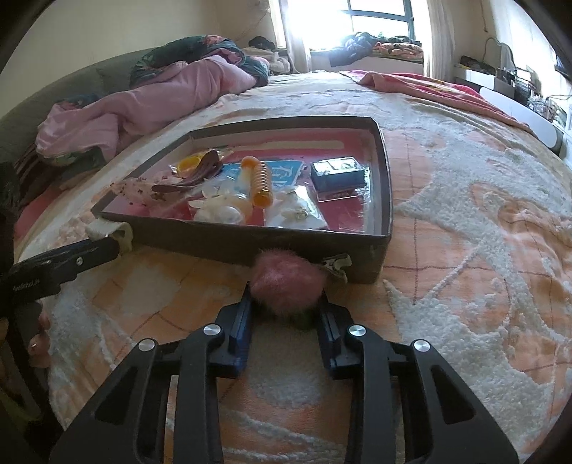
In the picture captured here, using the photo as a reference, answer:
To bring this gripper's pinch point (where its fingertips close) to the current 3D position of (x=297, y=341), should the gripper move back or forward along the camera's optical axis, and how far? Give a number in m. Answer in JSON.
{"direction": "back", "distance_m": 0.031}

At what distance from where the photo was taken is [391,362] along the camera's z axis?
0.062 meters

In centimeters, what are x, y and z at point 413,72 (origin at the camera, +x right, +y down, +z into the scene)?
(152.6, -191.4, 169.7)

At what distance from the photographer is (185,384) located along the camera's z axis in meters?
0.049

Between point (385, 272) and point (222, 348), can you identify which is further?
point (385, 272)

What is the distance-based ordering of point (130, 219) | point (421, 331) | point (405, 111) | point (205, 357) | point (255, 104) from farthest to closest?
point (255, 104) → point (405, 111) → point (130, 219) → point (421, 331) → point (205, 357)

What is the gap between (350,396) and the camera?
0.072 m

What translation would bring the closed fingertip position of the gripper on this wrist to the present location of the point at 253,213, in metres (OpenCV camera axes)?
(-0.024, -0.053, 0.036)

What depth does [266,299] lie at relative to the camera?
0.319ft

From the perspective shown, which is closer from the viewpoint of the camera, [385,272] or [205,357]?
[205,357]

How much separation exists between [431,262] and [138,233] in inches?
9.00

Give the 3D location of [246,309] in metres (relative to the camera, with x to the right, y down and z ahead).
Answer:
(-0.017, 0.033, 0.093)

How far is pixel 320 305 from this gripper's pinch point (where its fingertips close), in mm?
37

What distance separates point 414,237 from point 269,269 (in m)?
0.112

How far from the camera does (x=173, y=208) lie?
0.176 metres

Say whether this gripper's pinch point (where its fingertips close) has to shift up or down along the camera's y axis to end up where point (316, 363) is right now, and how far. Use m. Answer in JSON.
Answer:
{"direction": "down", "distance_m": 0.023}

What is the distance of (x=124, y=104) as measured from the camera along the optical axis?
0.494 m

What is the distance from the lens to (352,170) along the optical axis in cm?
16.5

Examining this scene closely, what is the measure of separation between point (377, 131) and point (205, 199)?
19.1 cm

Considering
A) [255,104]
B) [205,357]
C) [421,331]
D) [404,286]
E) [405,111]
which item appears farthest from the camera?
[255,104]

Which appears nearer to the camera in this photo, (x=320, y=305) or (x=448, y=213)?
(x=320, y=305)

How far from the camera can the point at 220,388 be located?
0.273ft

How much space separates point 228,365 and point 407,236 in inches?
5.67

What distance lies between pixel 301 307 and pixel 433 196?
6.69 inches

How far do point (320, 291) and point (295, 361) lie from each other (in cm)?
3.6

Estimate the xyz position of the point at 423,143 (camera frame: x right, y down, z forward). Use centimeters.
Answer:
(21.1, -13.8, 25.9)

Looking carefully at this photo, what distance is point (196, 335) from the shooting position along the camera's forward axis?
71mm
